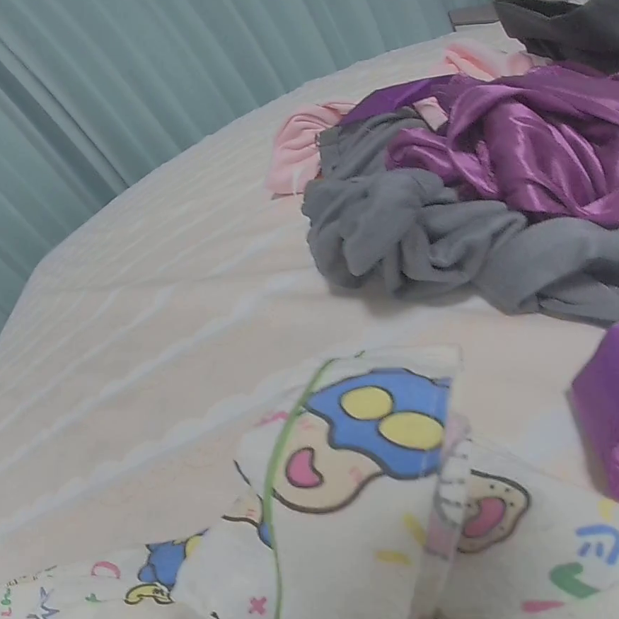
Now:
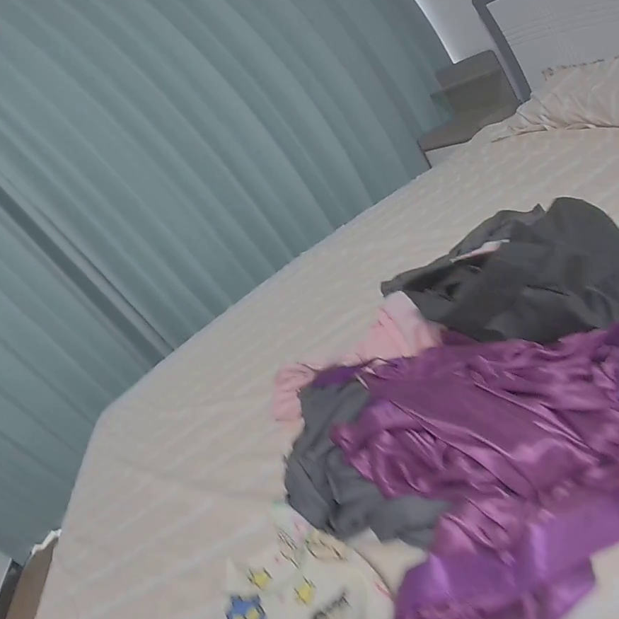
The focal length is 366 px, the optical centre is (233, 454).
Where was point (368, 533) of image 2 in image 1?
[476, 300]
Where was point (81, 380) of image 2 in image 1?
[23, 230]
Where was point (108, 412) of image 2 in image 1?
[49, 256]
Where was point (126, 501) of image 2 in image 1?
[50, 331]
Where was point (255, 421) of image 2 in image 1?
[240, 204]
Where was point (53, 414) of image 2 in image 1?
out of view
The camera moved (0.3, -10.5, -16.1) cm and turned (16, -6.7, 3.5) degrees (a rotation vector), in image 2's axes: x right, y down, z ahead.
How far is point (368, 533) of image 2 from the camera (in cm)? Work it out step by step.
In image 1: (476, 300)
Lens distortion: too large to triangulate
Depth by eye ≈ 29.8 cm
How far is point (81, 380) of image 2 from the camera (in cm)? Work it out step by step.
In image 1: (23, 230)
Lens distortion: too large to triangulate
Depth by eye ≈ 150.7 cm
